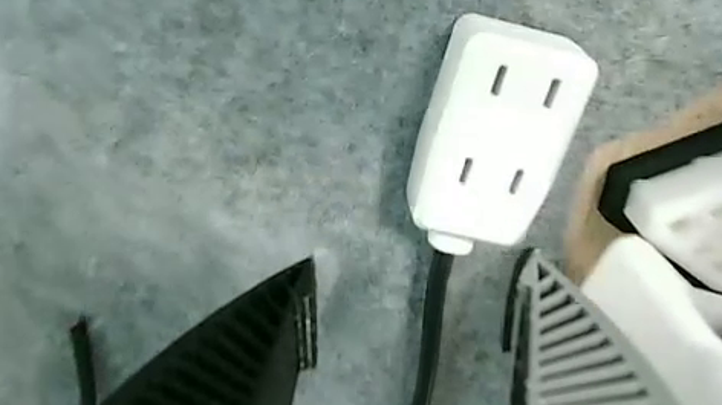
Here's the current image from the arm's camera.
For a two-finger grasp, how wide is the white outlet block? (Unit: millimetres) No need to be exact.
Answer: about 32 millimetres
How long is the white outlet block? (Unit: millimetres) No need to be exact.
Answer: about 58 millimetres
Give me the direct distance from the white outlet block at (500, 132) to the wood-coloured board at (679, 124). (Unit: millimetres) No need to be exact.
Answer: about 50 millimetres
